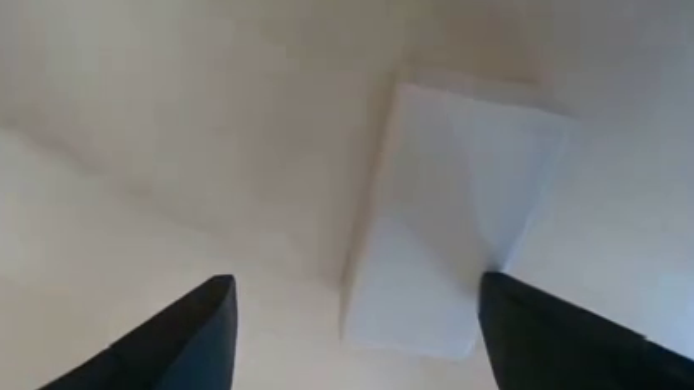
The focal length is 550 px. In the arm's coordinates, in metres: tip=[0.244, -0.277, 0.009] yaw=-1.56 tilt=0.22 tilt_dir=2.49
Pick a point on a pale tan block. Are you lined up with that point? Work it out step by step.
Pale tan block: at (449, 230)
Spot straight below the gripper: (368, 249)
Error right in the picture ~ 0.017 m
Error up in the picture ~ 0.007 m
Picture right, in the arm's axes = (cos(yaw), sin(yaw)) = (cos(-1.56), sin(-1.56)) = (0.011, -1.000)
Picture up, in the arm's axes = (-sin(yaw), cos(yaw)) = (1.000, 0.011)
Move = error right * picture right + error up * picture up = 0.017 * (0.011, -1.000) + 0.007 * (1.000, 0.011) = (0.007, -0.017) m
Target = tip + move = (0.244, -0.277) + (0.007, -0.017) = (0.251, -0.294) m
Distance to move = sqrt(0.007**2 + (-0.017)**2) = 0.018 m
Lined up (within 0.02 m)? 0.018 < 0.02, so yes
